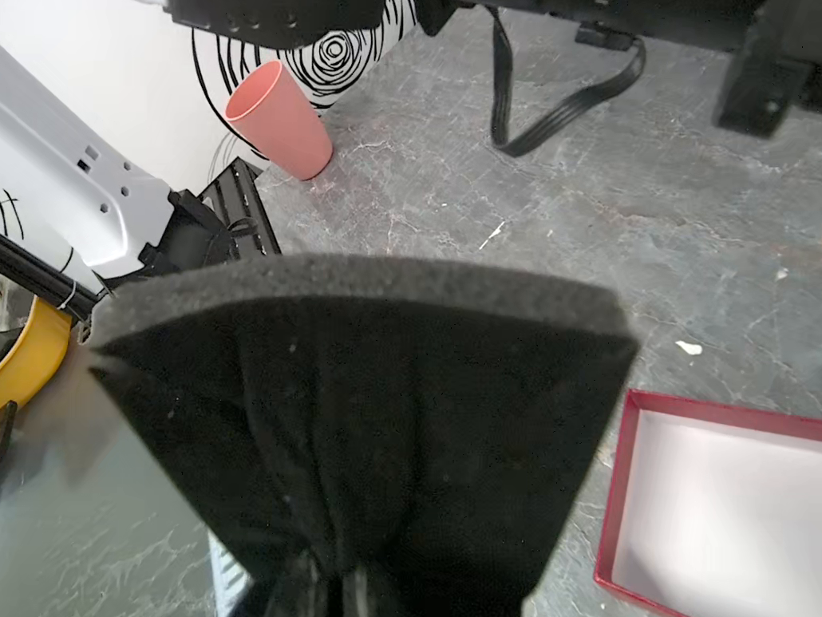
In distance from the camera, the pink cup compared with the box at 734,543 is farther.
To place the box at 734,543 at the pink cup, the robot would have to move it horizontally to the left in the image.
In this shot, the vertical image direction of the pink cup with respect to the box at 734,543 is up.
